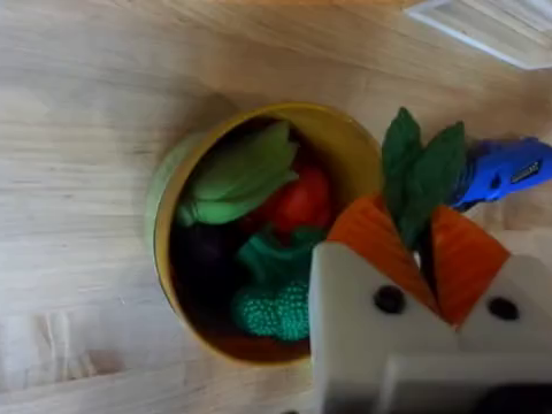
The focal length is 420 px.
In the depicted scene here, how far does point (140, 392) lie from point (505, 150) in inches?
15.14

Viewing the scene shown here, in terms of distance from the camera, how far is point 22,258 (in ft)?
0.812

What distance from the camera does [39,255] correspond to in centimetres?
25.1

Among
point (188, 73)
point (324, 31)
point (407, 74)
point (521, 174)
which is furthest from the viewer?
point (521, 174)

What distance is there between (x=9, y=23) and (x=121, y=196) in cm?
11.0

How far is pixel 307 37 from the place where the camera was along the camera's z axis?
12.76 inches

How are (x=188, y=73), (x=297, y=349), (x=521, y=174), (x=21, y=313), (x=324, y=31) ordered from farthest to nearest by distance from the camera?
(x=521, y=174) > (x=324, y=31) > (x=188, y=73) > (x=21, y=313) > (x=297, y=349)

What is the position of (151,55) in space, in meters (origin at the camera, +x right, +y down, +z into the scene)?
(-0.079, -0.097, 0.273)

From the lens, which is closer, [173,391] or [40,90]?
[40,90]

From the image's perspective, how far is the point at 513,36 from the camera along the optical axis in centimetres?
37.4

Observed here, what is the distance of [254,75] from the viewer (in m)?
0.306

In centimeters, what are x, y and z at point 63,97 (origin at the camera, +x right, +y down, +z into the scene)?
(-12.4, -6.4, 25.2)

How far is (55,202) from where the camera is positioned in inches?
9.98

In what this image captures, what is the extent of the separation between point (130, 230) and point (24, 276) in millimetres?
63

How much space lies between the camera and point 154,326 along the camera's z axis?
0.932 ft

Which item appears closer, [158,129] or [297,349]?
[297,349]

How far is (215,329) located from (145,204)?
0.340 ft

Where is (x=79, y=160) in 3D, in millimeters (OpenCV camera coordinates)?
(-118, -28, 258)

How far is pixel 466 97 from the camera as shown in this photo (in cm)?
41.2

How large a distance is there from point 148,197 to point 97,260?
50 mm

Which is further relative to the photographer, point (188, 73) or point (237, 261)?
point (188, 73)

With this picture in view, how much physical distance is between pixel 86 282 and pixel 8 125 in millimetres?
100

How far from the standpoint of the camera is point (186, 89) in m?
0.285
